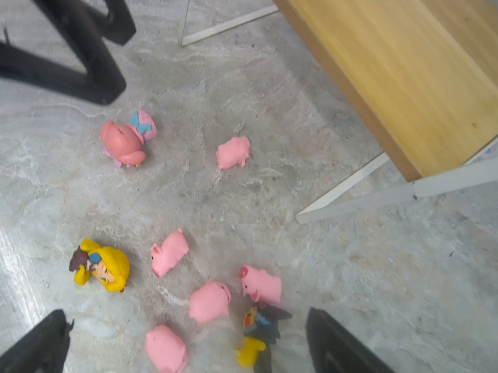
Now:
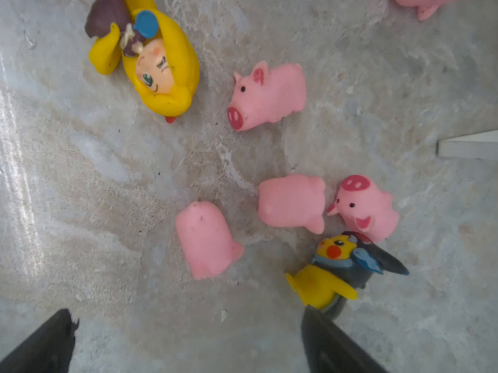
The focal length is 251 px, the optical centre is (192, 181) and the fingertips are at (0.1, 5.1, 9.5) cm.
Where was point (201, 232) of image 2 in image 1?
[156, 347]
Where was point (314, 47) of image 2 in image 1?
[190, 210]
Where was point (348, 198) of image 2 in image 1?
[243, 283]
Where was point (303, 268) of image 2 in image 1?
[242, 340]
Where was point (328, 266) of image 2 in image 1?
[248, 333]
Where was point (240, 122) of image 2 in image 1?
[157, 274]
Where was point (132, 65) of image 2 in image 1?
[95, 274]
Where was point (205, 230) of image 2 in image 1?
[158, 345]
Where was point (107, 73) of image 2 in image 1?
[84, 283]
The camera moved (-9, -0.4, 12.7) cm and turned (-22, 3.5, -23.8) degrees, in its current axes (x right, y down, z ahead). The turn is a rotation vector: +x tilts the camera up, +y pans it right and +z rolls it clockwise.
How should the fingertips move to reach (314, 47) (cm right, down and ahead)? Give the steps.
In image 1: (190, 210)
Lens distortion: small
Corrected for the turn = (190, 210) rotated by (22, -3.5, 23.8) degrees = (183, 108)
Disparity in x = 183 − 314 = -131 px
Pixels from centre = 183 − 192 = -9 px
Depth = (focal length × move right − pixels from centre × move ahead) / disparity = (251 × (-9) − (-9) × 12.7) / (-131) = (-2259 − (-114.3)) / (-131) = -2144.7 / (-131) = 16.4 cm
Right of the camera ≈ 8.0 cm
Down from the camera ≈ -8.2 cm
Offset = (right, down, depth) − fingertips = (8.0, -8.2, 16.4) − (0.1, 5.1, 9.5) = (7.9, -13.3, 6.9) cm
Between the fingers? no
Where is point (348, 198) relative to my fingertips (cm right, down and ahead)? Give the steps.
In image 1: (243, 283)
Lens distortion: small
Corrected for the turn = (243, 283) rotated by (22, -3.5, 23.8) degrees = (201, 191)
Disparity in x = 201 − 348 = -147 px
Pixels from centre = 201 − 192 = 9 px
Depth = (focal length × move right − pixels from centre × move ahead) / disparity = (251 × (-9) − 9 × 12.7) / (-147) = (-2259 − 114.3) / (-147) = -2373.3 / (-147) = 16.1 cm
Right of the camera = (x − centre x) × depth / focal length = (348 − 192) × 16.1 / 251 = 10.0 cm
Down from the camera = (y − centre y) × depth / focal length = (198 − 181) × 16.1 / 251 = 1.1 cm
Offset = (right, down, depth) − fingertips = (10.0, 1.1, 16.1) − (0.1, 5.1, 9.5) = (9.9, -4.0, 6.6) cm
Between the fingers? no
